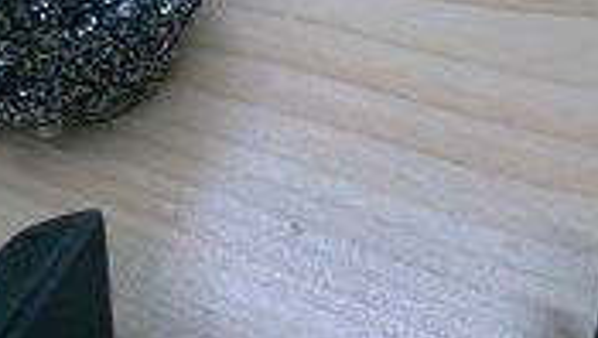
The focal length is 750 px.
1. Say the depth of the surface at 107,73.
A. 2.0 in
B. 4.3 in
B. 4.3 in
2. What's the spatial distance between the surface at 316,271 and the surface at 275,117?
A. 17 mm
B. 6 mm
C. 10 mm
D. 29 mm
D. 29 mm
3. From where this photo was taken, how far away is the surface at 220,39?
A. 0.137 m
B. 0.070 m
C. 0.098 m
A. 0.137 m
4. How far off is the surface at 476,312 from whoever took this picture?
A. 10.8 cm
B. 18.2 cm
A. 10.8 cm
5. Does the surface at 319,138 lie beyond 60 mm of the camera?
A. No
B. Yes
B. Yes
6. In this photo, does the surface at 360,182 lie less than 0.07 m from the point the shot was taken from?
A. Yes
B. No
B. No
